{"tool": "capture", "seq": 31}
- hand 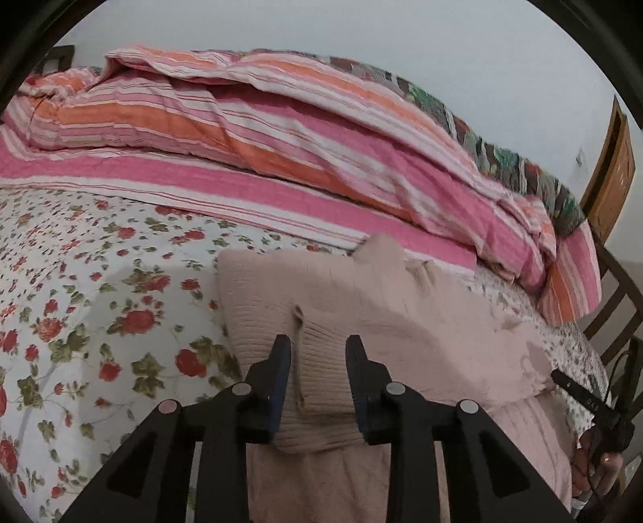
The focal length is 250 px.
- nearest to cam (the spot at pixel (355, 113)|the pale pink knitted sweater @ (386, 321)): the pale pink knitted sweater @ (386, 321)
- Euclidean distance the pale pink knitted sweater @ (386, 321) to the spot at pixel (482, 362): 132 millimeters
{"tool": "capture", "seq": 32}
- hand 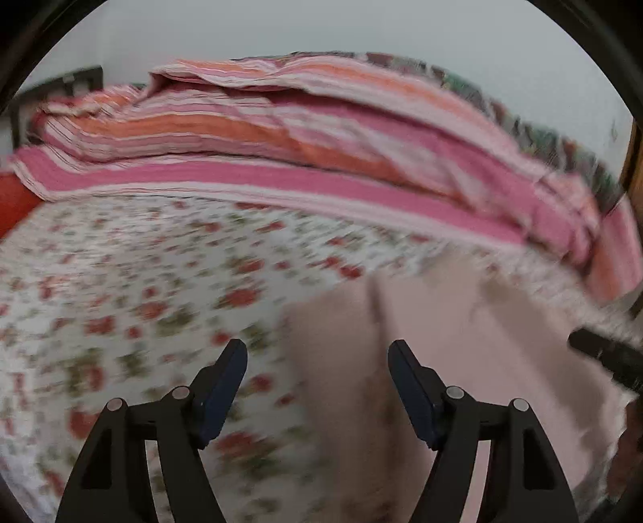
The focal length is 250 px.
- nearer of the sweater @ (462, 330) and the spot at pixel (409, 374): the spot at pixel (409, 374)
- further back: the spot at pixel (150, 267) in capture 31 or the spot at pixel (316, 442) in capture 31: the spot at pixel (150, 267) in capture 31
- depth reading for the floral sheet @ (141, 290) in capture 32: 166 millimeters
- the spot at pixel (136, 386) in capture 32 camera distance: 112 millimeters
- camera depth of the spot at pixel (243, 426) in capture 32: 112 millimeters
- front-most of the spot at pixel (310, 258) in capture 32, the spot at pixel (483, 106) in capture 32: the spot at pixel (310, 258) in capture 32
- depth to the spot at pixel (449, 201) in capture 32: 373 millimeters
